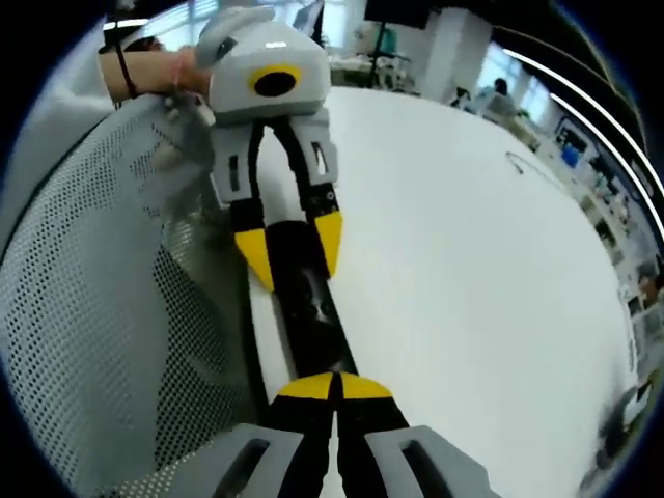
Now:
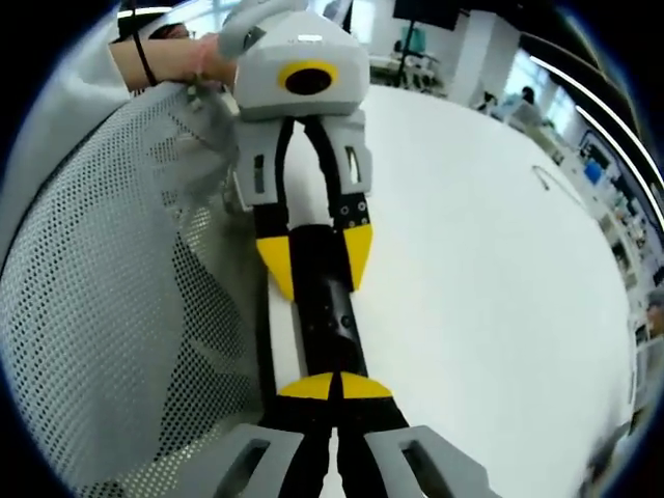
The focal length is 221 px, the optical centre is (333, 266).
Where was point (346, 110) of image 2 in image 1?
[310, 109]
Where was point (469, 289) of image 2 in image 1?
[448, 272]
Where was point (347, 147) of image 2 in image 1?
[313, 143]
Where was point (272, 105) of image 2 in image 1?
[243, 108]
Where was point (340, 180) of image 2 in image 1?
[309, 172]
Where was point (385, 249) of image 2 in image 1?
[360, 239]
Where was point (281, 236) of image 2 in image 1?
[257, 228]
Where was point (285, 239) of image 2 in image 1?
[261, 231]
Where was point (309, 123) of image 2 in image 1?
[278, 125]
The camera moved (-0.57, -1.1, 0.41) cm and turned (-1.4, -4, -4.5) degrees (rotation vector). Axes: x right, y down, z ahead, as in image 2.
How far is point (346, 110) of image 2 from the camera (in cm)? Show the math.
Same point in image 1: (310, 109)
Lens distortion: too large to triangulate
Depth ≈ 11.3 cm
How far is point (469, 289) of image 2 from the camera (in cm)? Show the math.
Same point in image 1: (448, 272)
Lens distortion: too large to triangulate
Depth ≈ 17.4 cm
